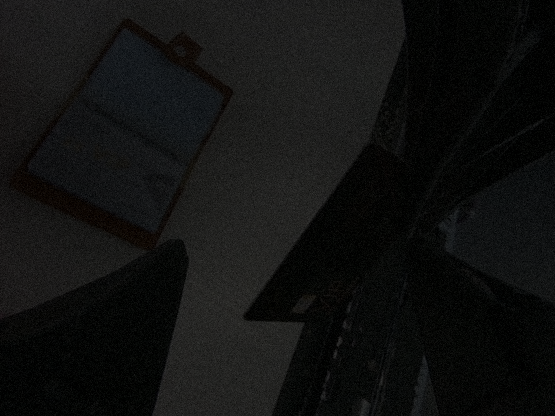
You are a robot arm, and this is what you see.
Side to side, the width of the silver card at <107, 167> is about 6.2 centimetres.
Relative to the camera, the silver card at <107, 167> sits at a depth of 29.5 centimetres.
